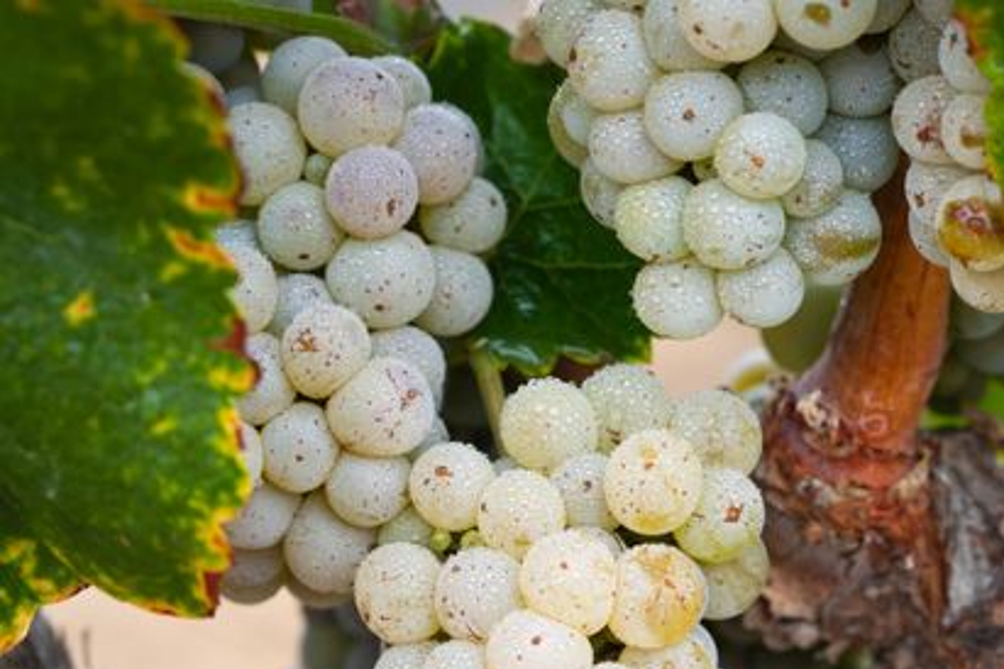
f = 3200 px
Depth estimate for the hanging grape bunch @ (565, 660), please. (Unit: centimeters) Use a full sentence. The hanging grape bunch @ (565, 660) has a depth from the camera of 41.8 centimeters.
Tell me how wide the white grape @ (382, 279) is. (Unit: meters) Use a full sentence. The width of the white grape @ (382, 279) is 0.015 meters.
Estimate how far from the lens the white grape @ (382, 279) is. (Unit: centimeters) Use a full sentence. Measured from the camera, the white grape @ (382, 279) is 44.8 centimeters away.
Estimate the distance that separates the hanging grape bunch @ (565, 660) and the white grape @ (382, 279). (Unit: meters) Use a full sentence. The distance from the hanging grape bunch @ (565, 660) to the white grape @ (382, 279) is 0.067 meters.
